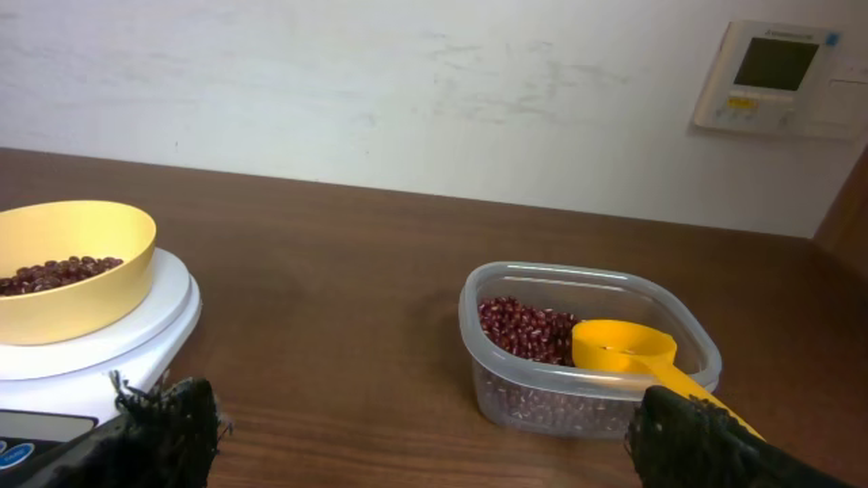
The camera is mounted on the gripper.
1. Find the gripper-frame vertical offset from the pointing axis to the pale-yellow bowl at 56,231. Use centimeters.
down 5.4
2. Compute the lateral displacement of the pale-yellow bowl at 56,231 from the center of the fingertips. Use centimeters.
left 27.6
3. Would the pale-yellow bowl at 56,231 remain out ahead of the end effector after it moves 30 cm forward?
No
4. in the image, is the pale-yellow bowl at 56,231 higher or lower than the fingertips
Higher
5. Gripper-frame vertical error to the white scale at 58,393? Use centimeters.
down 11.6
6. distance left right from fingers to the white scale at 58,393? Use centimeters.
left 21.9
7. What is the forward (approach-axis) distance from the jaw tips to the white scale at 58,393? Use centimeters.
12.3
